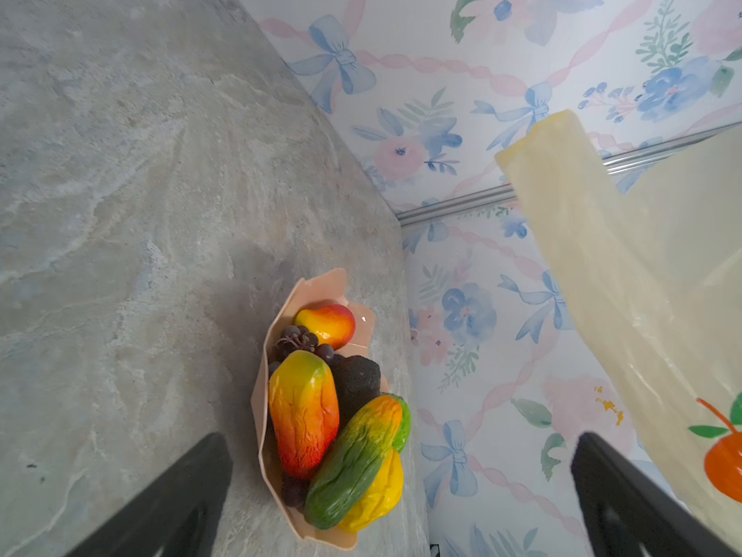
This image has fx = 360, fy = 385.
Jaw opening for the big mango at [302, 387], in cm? 5.0 cm.
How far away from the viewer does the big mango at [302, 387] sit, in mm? 258 mm.
